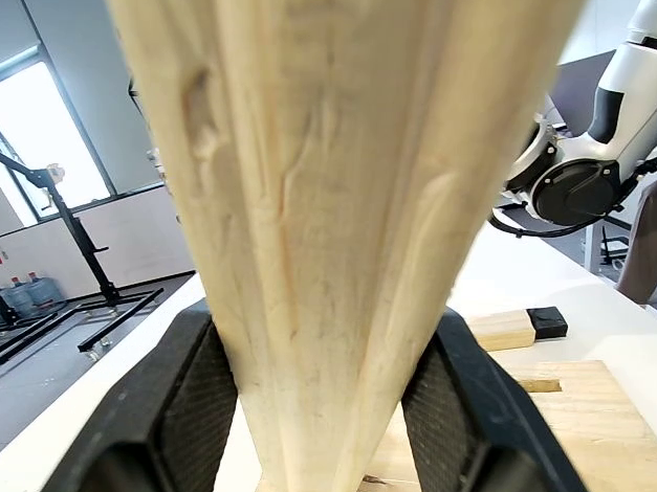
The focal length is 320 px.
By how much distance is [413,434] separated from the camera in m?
0.07

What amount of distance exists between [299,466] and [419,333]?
65 mm

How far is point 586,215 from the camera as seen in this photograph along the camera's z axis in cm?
32.4

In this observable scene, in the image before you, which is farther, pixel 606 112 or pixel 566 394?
pixel 606 112

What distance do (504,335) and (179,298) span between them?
613 mm

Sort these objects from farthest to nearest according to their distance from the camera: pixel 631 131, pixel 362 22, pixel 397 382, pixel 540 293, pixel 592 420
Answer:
pixel 540 293
pixel 631 131
pixel 592 420
pixel 397 382
pixel 362 22

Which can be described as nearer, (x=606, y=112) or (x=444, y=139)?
(x=444, y=139)

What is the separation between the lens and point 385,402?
2.86 inches

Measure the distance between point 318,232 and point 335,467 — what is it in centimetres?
8.2

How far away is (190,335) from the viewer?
0.213 feet

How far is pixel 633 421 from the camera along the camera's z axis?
0.634ft

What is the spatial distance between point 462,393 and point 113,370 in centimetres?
55.9

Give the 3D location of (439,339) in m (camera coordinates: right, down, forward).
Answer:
(0.023, 0.020, 0.065)

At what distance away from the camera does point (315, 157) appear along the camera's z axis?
0.143 ft

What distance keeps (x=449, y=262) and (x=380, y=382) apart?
0.03m

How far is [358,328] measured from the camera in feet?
0.20

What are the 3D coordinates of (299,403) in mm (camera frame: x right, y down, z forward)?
(-7, 38, 73)

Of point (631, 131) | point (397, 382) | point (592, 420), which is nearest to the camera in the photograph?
point (397, 382)

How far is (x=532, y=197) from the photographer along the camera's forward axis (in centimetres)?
32.4

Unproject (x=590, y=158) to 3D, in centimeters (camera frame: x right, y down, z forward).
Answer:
(24.1, -8.0, 30.1)

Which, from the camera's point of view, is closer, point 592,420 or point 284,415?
point 284,415

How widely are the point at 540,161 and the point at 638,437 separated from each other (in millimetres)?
232

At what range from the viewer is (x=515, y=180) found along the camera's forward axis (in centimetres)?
32.3
